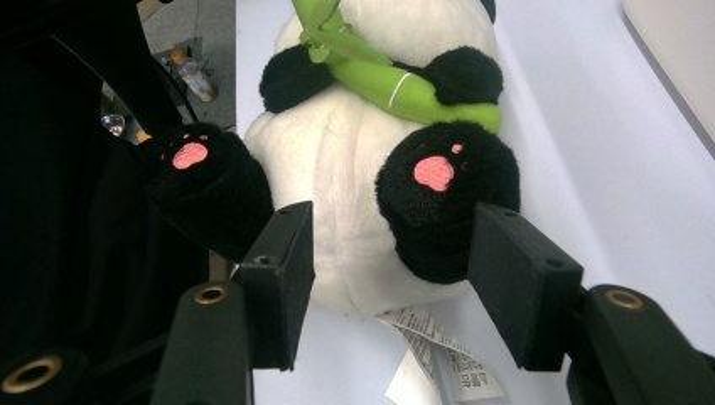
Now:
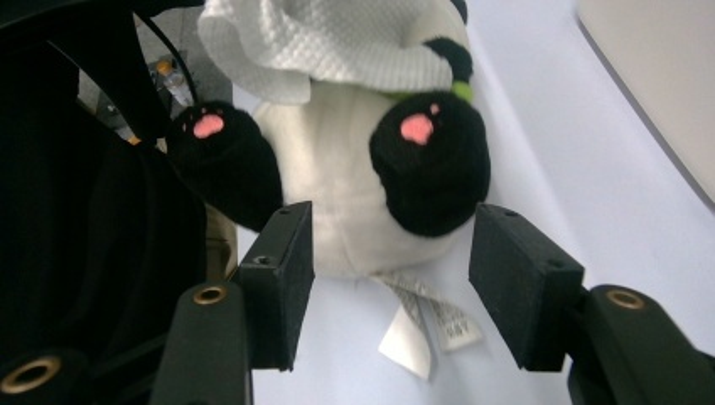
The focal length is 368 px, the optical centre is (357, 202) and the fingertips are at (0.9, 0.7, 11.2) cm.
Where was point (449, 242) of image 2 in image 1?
[464, 285]
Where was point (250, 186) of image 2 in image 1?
[238, 224]
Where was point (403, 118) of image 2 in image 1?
[418, 161]
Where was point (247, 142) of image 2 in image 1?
[233, 175]
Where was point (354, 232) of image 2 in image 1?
[359, 275]
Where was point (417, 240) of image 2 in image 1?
[429, 286]
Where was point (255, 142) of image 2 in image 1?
[244, 173]
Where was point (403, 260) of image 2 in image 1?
[414, 302]
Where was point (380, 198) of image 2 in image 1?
[388, 243]
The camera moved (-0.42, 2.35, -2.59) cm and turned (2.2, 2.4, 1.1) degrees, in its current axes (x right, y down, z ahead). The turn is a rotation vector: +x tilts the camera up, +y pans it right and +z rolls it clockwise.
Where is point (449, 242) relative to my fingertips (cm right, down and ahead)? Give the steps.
In image 1: (464, 285)
Lens distortion: small
Without the rotation = (464, 285) rotated by (-2.2, -2.4, -1.1) degrees = (450, 297)
Shift in y = 297 − 242 = 55 px
Pixels from centre = 297 − 202 = 95 px
Depth = (focal length × move down − pixels from centre × move ahead) ÷ shift = (368 × 2.35 − 95 × (-2.59)) ÷ 55 = (864.8 − (-246.05)) ÷ 55 = 1110.85 ÷ 55 = 20.2 cm
Right of the camera = (x − centre x) × depth ÷ focal length = (449 − 357) × 20.2 ÷ 368 = 5.0 cm
Down from the camera = (y − centre y) × depth ÷ focal length = (242 − 202) × 20.2 ÷ 368 = 2.2 cm
Offset = (right, down, depth) − fingertips = (5.0, 2.2, 20.2) − (0.9, 0.7, 11.2) = (4.1, 1.5, 9.0) cm
Is that point where the fingertips would close? no
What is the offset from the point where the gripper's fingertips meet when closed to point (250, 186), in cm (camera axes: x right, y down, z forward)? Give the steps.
In image 1: (238, 224)
Lens distortion: small
Without the rotation = (238, 224) rotated by (-2.2, -2.4, -1.1) degrees = (221, 241)
Shift in y = 241 − 186 = 55 px
Pixels from centre = 241 − 202 = 39 px
Depth = (focal length × move down − pixels from centre × move ahead) ÷ shift = (368 × 2.35 − 39 × (-2.59)) ÷ 55 = (864.8 − (-101.01)) ÷ 55 = 965.81 ÷ 55 = 17.6 cm
Right of the camera = (x − centre x) × depth ÷ focal length = (250 − 357) × 17.6 ÷ 368 = -5.1 cm
Down from the camera = (y − centre y) × depth ÷ focal length = (186 − 202) × 17.6 ÷ 368 = -0.8 cm
Offset = (right, down, depth) − fingertips = (-5.1, -0.8, 17.6) − (0.9, 0.7, 11.2) = (-6.0, -1.5, 6.4) cm
Is that point where the fingertips would close? no
